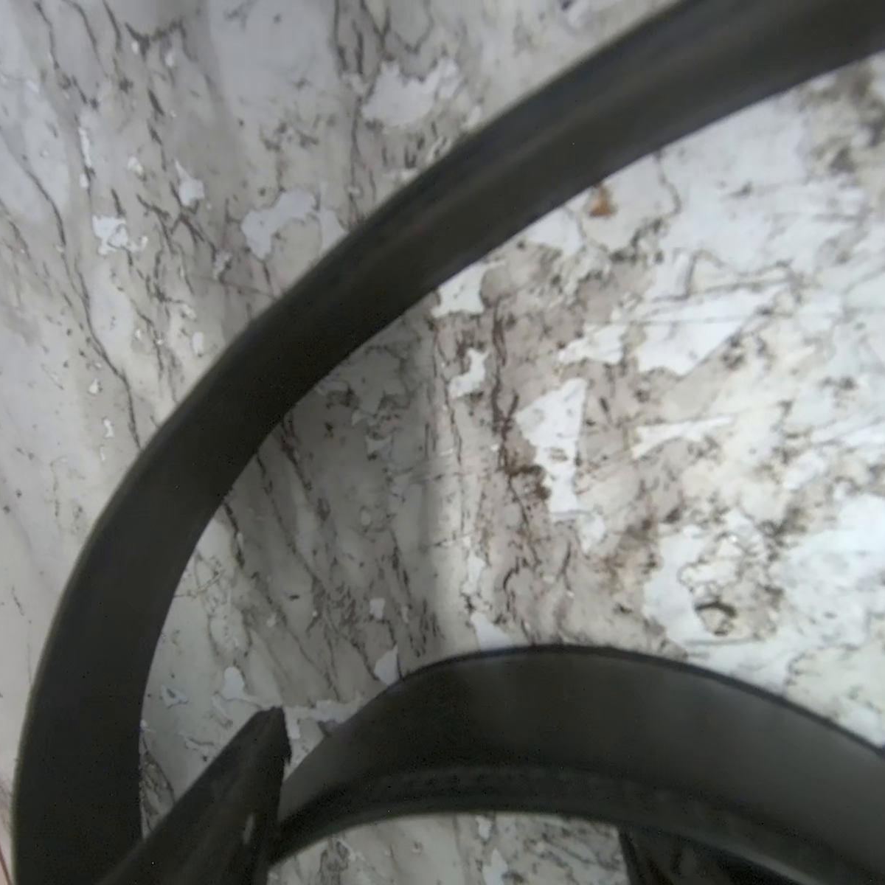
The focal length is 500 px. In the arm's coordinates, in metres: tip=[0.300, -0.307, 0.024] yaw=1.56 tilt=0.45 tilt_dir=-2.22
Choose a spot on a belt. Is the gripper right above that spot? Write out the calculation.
Belt: pixel (622, 739)
Spot straight below the gripper: (462, 688)
Error right in the picture ≈ 0.032 m
Error up in the picture ≈ 0.014 m, ignoring height (the point only appears below the landing spot because of the viewpoint)
Picture right, in the arm's axes = (cos(yaw), sin(yaw)) = (cos(1.56), sin(1.56)) = (0.011, 1.000)
Picture up, in the arm's axes = (-sin(yaw), cos(yaw)) = (-1.000, 0.011)
Move = error right * picture right + error up * picture up = 0.032 * (0.011, 1.000) + 0.014 * (-1.000, 0.011) = (-0.014, 0.032) m
New position = tip + move = (0.300, -0.307) + (-0.014, 0.032) = (0.286, -0.275) m
Length of the move = sqrt((-0.014)^2 + 0.032^2) = 0.035 m
Lined up (within 0.02 m)? 0.035 >= 0.02, so no
